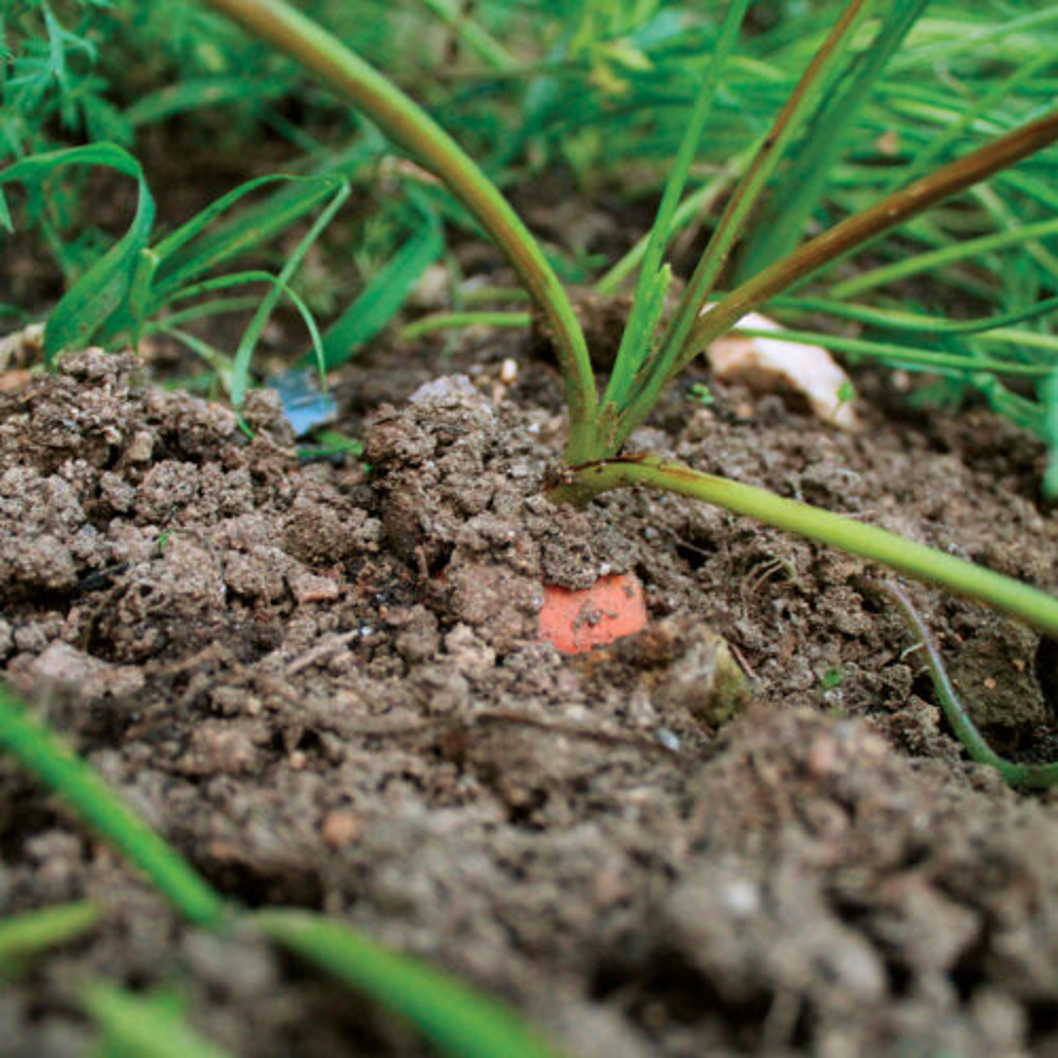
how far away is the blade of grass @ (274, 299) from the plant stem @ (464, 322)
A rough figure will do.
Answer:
2 inches
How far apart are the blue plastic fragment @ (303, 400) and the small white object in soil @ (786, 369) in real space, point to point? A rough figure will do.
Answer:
5 inches
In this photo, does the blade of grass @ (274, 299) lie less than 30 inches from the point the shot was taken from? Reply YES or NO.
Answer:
YES
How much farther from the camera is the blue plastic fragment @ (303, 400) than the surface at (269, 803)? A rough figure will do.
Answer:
4 inches
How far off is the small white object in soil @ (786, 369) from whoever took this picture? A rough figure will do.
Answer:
14 inches
